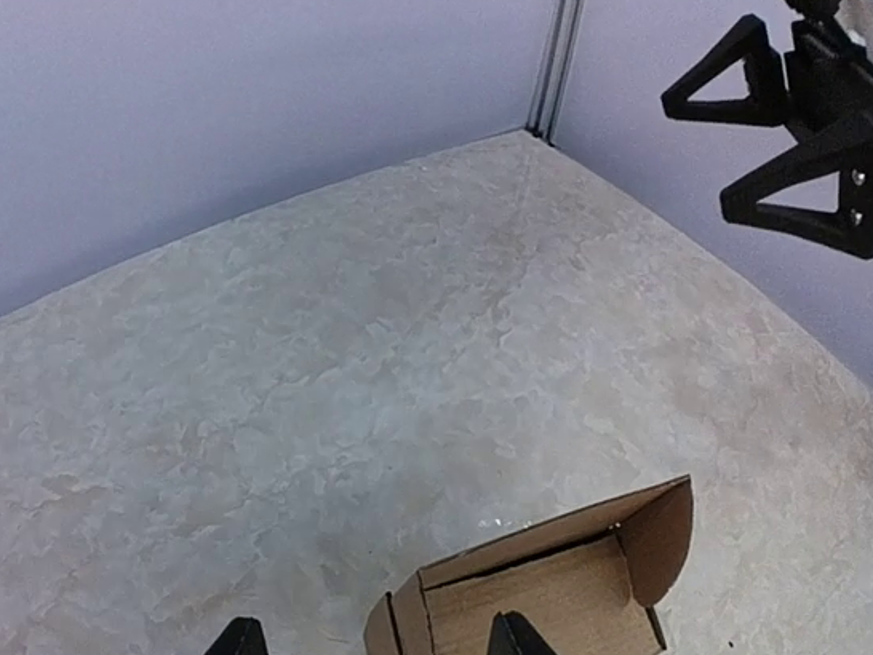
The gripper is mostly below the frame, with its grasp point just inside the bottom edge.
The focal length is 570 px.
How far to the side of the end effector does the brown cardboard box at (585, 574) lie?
9.0 cm to the right.
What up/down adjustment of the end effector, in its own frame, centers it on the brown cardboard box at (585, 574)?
It's 8.7 cm down in the gripper's frame.
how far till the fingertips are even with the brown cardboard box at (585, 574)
Still 9.0 cm.
